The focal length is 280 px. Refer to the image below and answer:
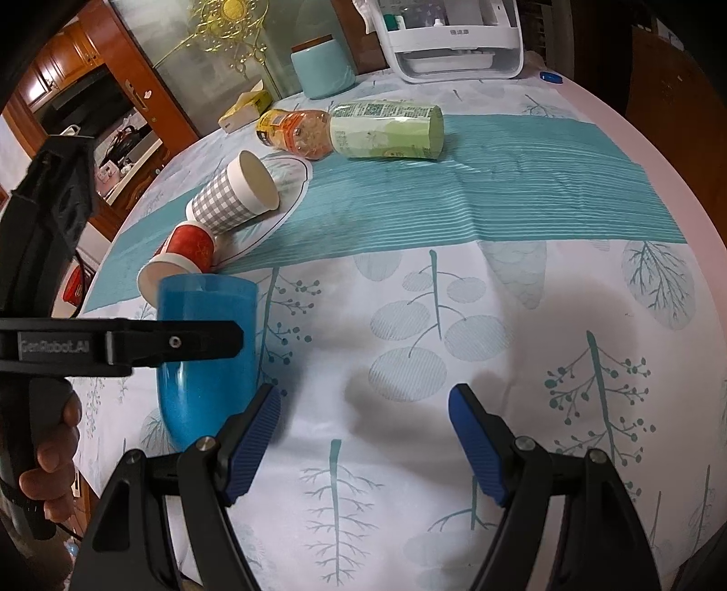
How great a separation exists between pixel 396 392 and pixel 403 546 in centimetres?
9.1

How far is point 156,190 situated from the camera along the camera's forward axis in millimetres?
519

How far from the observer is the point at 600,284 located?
0.462ft

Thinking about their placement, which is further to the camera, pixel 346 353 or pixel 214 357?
pixel 346 353

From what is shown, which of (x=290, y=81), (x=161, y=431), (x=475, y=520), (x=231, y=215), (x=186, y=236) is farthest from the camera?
(x=290, y=81)

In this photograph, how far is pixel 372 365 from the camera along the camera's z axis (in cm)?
16.5

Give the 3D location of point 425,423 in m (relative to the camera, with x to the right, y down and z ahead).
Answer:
(0.033, 0.059, 0.140)

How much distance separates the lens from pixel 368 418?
150 mm

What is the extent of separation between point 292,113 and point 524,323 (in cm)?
33.2

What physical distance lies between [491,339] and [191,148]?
90.2 cm

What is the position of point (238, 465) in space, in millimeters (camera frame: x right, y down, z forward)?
(-38, 46, 69)

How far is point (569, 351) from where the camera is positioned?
0.131m

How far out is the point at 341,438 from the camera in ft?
0.487

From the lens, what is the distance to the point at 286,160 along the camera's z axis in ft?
1.061

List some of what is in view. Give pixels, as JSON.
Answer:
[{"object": "teal jar", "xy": [322, 69]}, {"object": "white appliance", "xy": [455, 42]}]

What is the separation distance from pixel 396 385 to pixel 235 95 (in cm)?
85.6

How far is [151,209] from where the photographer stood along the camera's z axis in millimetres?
450

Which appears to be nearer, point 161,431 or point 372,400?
point 372,400
